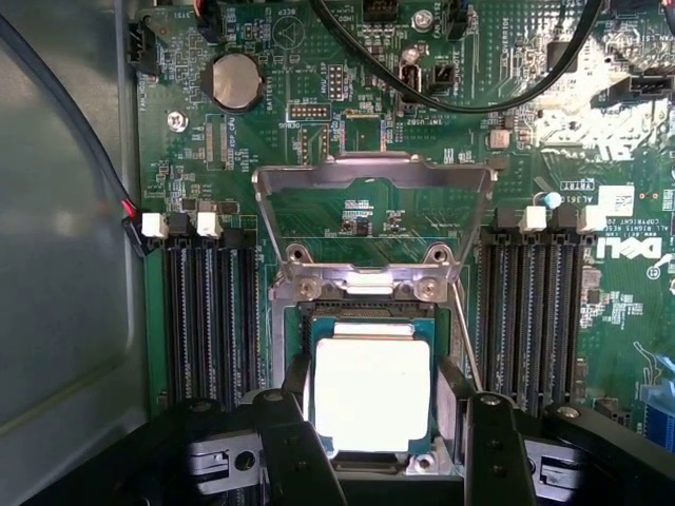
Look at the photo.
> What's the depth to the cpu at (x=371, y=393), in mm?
Looks like 146 millimetres.
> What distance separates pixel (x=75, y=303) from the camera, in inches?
I'd say 5.3 inches.
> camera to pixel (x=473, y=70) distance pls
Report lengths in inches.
Estimated at 6.2 inches.
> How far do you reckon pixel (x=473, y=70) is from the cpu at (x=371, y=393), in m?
Roughly 0.126 metres.
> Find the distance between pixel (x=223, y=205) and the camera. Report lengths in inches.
Somewhere near 6.5 inches.
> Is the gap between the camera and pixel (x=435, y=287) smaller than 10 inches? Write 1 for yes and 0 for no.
1
